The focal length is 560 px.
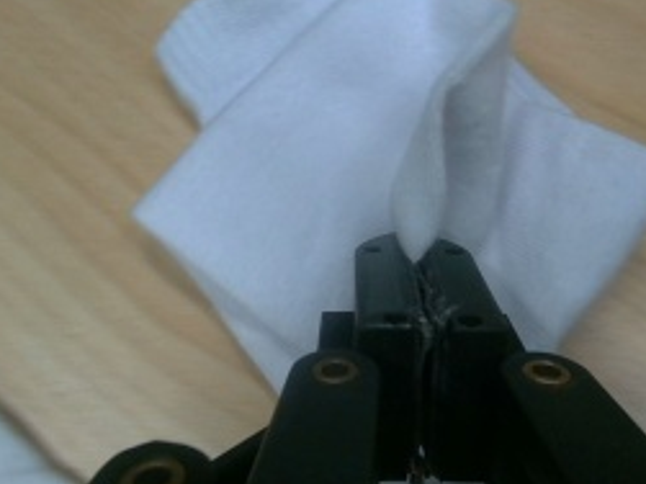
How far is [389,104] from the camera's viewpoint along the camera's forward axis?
122 millimetres

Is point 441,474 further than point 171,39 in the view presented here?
No

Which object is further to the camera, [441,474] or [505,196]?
[505,196]

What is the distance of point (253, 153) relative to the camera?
117 millimetres

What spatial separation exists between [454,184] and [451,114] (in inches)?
0.55

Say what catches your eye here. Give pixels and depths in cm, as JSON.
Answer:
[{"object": "crumpled sock", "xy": [374, 171], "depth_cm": 11.6}]

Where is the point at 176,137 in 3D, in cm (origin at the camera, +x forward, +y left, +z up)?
(13.5, 3.4, 2.5)

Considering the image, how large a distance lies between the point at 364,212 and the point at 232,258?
0.091 ft

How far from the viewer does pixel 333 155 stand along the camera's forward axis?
0.387ft

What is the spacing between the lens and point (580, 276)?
0.095 metres

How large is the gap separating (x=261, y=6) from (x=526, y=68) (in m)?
0.065

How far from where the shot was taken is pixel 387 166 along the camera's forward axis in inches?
4.59

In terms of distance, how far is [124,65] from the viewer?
146mm

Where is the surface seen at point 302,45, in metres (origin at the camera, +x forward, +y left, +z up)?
(0.128, 0.004, 0.044)

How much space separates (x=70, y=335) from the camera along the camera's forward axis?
0.397 feet

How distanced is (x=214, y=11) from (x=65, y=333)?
0.263 feet

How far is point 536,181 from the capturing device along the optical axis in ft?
0.347

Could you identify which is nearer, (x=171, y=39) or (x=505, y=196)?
(x=505, y=196)
